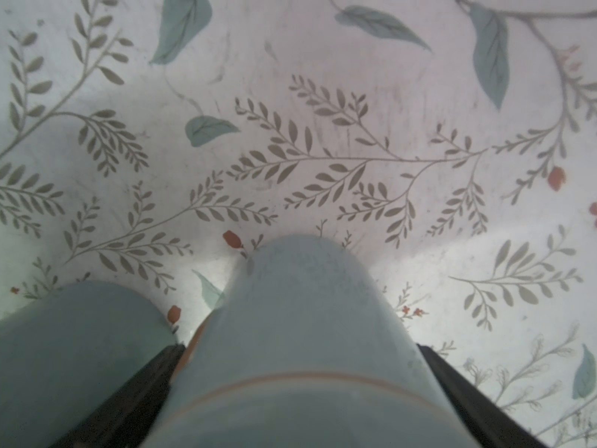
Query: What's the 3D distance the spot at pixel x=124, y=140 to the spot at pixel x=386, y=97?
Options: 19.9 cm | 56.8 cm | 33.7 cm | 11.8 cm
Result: 11.8 cm
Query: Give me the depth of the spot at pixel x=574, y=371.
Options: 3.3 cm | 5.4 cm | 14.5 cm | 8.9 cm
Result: 14.5 cm
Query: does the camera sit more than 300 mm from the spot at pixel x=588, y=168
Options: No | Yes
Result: No
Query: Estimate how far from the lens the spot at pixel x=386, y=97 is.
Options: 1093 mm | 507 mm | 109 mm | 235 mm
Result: 109 mm
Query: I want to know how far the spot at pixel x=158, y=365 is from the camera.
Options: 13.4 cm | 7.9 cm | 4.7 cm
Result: 7.9 cm
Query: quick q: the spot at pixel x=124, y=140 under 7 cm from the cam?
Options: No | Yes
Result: No
